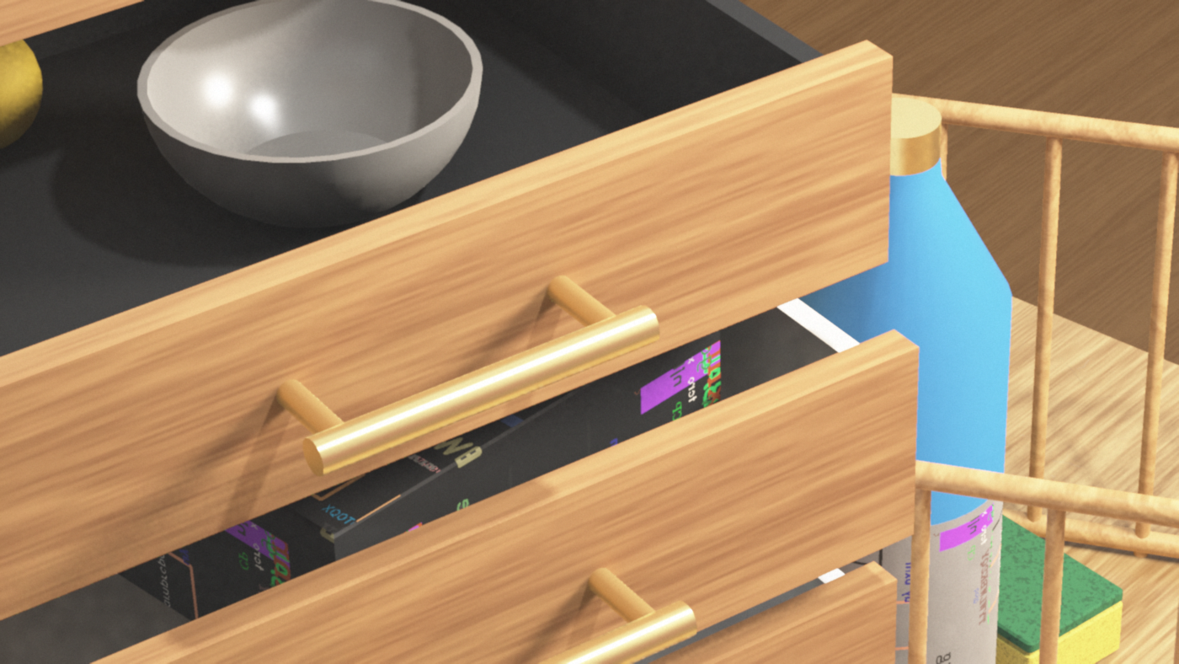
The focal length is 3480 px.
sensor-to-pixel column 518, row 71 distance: 115.5 cm
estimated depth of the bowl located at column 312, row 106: 112.0 cm
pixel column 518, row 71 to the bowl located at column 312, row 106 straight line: 7.6 cm
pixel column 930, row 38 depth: 393.4 cm
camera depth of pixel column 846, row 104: 101.2 cm
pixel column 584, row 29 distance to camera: 114.2 cm
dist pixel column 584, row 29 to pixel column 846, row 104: 15.4 cm
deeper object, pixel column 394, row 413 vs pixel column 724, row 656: Pixel column 724, row 656
